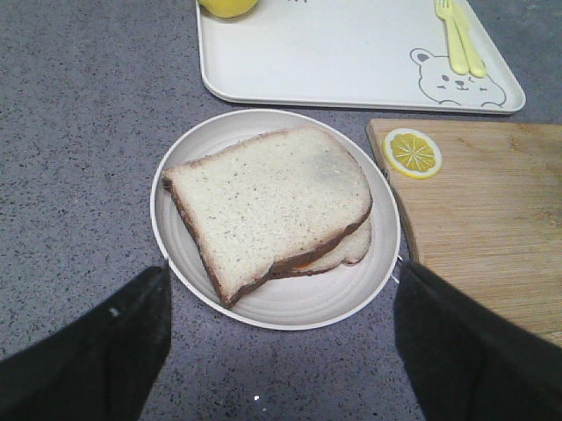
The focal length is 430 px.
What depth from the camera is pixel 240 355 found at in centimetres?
29.4

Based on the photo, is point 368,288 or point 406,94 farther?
point 406,94

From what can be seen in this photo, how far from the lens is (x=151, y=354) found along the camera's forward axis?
95 millimetres

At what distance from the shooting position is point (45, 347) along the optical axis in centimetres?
7.2

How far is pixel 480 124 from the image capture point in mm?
462

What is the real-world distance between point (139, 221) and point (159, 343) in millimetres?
249

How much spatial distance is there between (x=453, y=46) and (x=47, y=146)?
470 mm

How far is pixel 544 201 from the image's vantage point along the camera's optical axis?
1.374 feet

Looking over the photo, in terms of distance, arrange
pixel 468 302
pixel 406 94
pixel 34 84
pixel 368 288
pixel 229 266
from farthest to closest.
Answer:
pixel 406 94
pixel 34 84
pixel 368 288
pixel 229 266
pixel 468 302

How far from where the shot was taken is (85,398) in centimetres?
7.1

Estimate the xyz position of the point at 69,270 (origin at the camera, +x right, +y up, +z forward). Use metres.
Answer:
(-0.147, -0.055, 0.301)

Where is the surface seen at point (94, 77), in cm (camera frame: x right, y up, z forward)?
(-17.4, 10.6, 40.3)

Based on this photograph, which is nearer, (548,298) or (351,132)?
(548,298)

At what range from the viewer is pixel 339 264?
33.4cm

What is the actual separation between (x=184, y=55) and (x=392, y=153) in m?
0.232

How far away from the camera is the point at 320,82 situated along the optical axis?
1.520 ft

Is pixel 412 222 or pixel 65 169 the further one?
pixel 412 222

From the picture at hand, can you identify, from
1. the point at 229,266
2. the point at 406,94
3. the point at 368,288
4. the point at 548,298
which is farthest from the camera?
the point at 406,94

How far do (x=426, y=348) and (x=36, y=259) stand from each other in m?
0.289

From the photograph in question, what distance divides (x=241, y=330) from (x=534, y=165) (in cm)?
34.2

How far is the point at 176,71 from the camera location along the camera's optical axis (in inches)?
16.92

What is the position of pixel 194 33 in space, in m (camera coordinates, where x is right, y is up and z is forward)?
(-0.094, 0.170, 0.466)

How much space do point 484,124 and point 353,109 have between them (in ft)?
0.461
